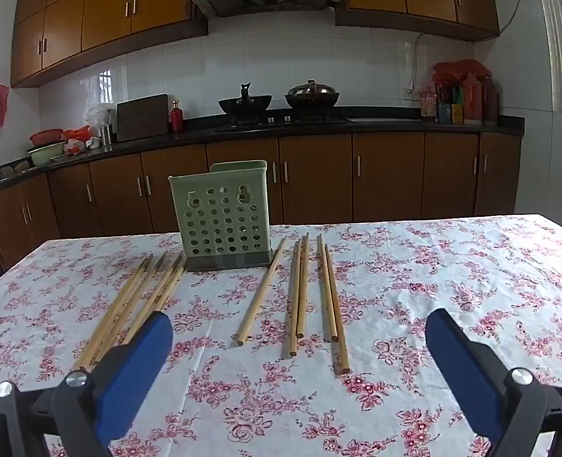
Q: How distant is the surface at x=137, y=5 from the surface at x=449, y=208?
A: About 2275 millimetres apart.
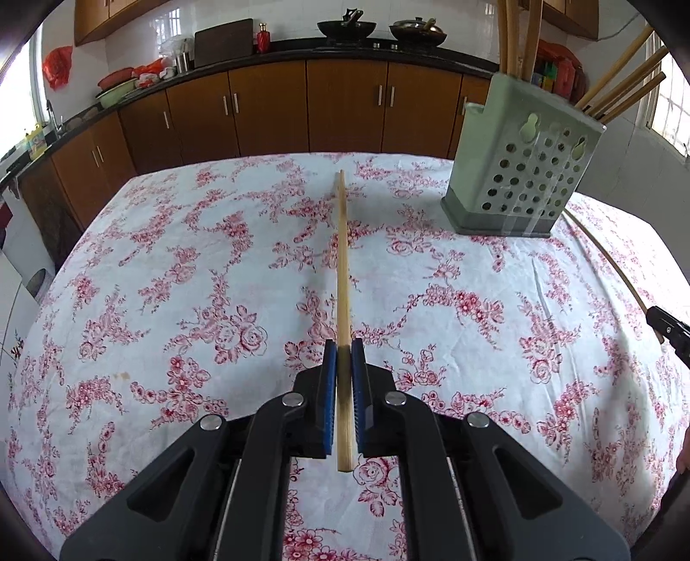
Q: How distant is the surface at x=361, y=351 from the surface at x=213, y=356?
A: About 89 millimetres apart.
